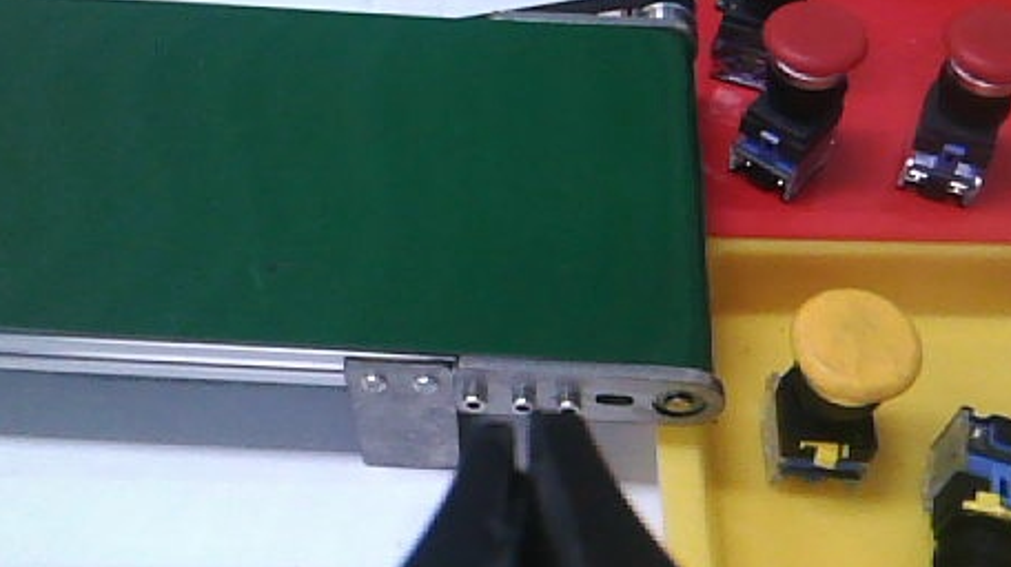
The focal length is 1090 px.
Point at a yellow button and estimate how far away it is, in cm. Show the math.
Location: (852, 342)
Opposite edges: (800, 364), (911, 326)
Size in the image = sqrt((911 - 800)**2 + (364 - 326)**2) = 117 px
True size ~ 3.6 cm
Depth = focal length * true size / size in the image = 1090 * 3.6 / 117 = 33.5 cm
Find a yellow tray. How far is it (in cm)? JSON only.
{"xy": [819, 565], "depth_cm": 35.7}
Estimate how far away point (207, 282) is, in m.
0.339
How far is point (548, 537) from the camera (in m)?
0.088
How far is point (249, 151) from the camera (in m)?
0.372
